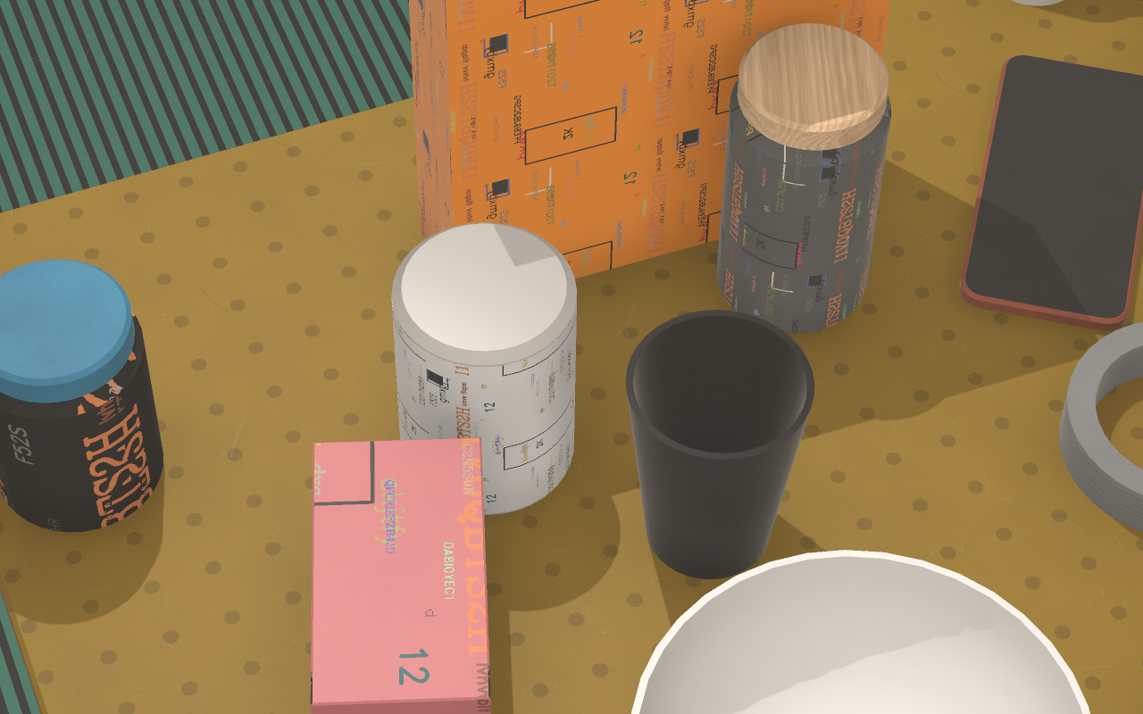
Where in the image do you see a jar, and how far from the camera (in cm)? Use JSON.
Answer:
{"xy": [73, 399], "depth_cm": 111.7}

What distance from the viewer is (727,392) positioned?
3.816 feet

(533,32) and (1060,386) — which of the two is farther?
(1060,386)

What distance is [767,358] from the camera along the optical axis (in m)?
1.139

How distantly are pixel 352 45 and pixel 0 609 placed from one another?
65.1 centimetres

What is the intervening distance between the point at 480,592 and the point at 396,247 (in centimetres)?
25.2

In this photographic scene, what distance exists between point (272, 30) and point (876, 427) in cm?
143.0

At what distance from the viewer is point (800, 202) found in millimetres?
1179

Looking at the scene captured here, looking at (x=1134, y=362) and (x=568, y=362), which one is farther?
(x=1134, y=362)

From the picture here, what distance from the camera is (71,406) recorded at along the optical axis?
1.117 metres

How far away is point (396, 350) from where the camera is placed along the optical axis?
1.145m

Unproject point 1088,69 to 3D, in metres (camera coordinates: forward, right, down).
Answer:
(1.346, 0.246, -0.137)

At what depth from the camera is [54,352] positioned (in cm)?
111.2

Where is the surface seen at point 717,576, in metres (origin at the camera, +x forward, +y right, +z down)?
(1.172, 0.060, 0.091)

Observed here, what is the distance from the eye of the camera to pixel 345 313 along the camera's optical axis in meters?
1.259

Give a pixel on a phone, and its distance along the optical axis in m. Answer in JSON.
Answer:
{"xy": [1059, 195], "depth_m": 1.296}

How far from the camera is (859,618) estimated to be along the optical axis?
1123 mm

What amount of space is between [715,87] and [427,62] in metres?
0.126
